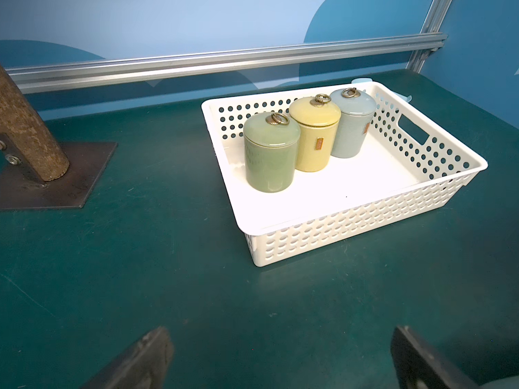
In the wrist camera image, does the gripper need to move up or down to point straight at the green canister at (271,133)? Up.
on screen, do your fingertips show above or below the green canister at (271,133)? Below.
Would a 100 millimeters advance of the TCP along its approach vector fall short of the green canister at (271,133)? Yes.
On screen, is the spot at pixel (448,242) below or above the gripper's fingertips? Above.
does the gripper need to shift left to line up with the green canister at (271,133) Yes.
